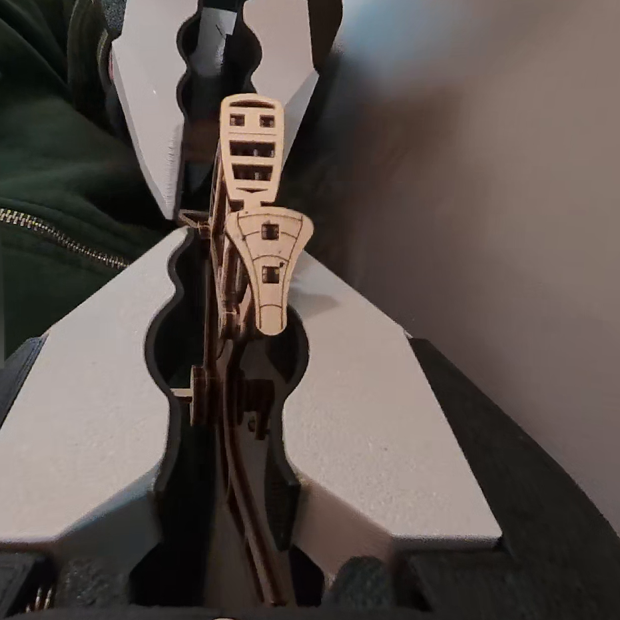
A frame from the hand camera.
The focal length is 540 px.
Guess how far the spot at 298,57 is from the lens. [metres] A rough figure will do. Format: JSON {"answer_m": 0.18}
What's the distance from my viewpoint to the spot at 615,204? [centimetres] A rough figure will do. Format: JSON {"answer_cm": 13}
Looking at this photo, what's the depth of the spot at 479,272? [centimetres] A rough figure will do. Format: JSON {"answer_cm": 15}
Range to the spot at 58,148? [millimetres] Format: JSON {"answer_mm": 269}
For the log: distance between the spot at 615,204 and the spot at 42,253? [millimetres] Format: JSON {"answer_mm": 183}
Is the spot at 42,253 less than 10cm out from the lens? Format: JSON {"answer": false}
